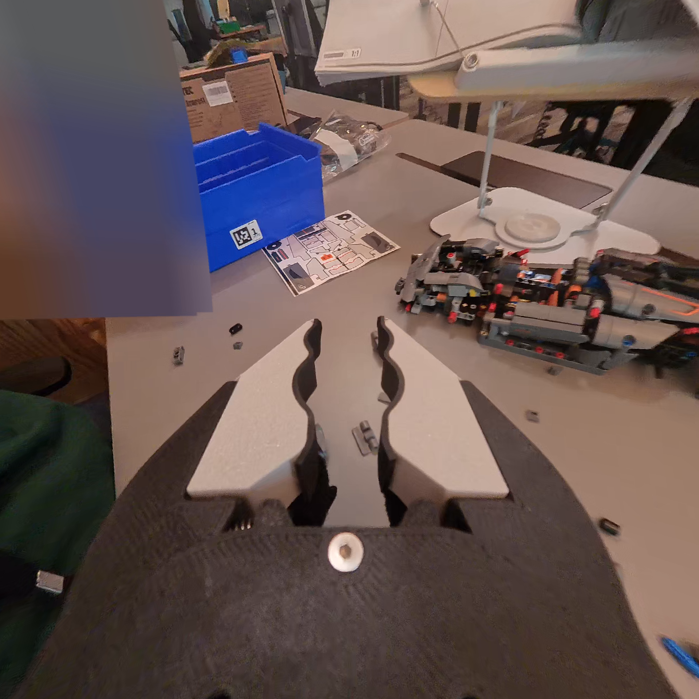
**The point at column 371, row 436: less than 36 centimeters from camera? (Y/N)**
Y

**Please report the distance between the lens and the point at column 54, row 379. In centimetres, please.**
Around 41.3 centimeters.

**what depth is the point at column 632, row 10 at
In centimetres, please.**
It's roughly 20.2 centimeters from the lens.

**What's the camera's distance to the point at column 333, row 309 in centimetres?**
Maybe 34.4 centimeters.

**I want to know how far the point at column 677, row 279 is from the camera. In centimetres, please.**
The depth is 23.0 centimeters.

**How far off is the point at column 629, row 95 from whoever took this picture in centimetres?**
It's 23.3 centimeters away.

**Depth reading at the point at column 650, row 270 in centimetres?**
Estimated at 23.0 centimeters.

